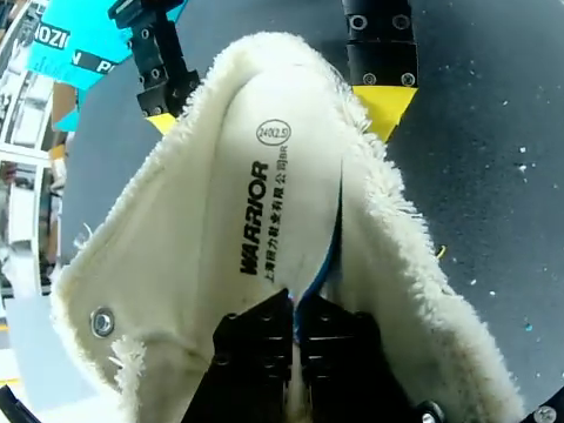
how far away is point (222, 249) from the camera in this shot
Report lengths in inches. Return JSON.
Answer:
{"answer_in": 4.0}
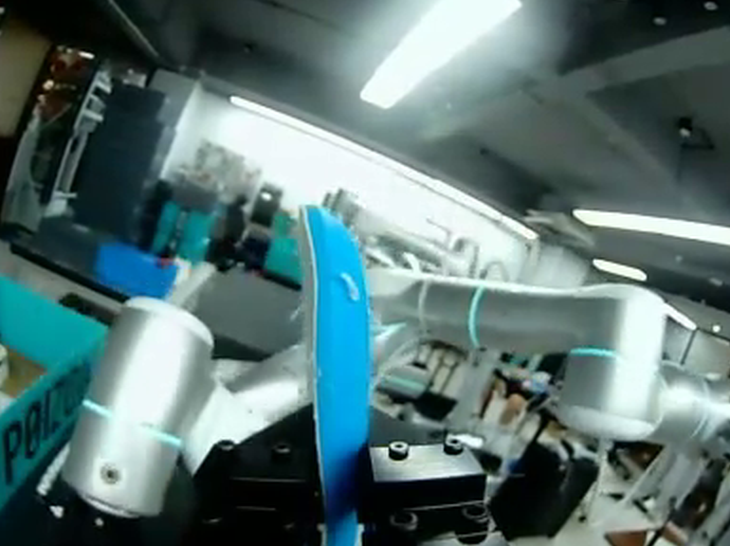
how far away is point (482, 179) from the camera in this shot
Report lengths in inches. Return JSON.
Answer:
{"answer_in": 185.2}
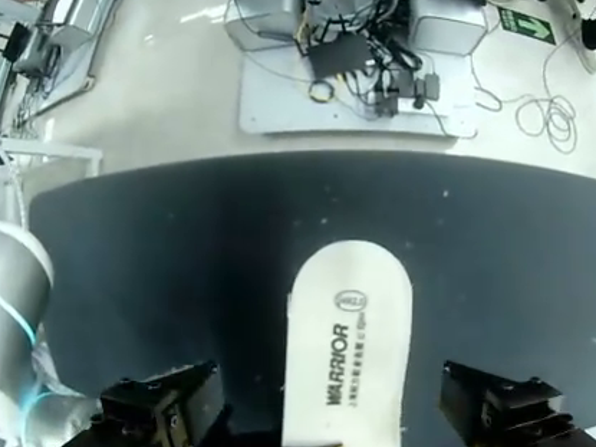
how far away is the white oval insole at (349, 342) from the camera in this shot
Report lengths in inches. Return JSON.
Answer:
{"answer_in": 6.0}
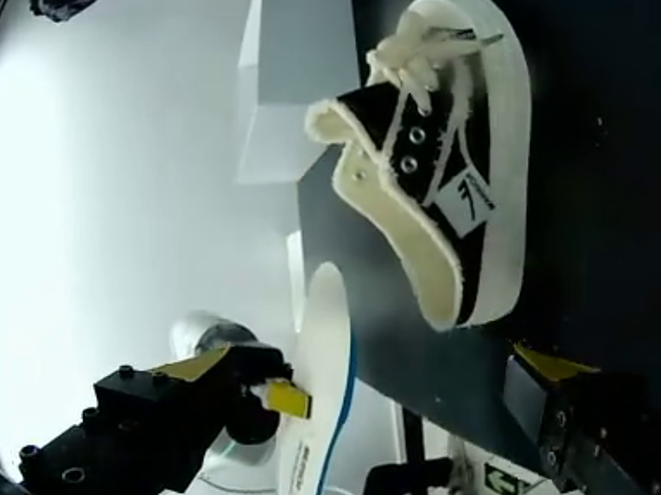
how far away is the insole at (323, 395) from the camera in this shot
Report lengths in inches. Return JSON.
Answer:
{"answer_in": 10.0}
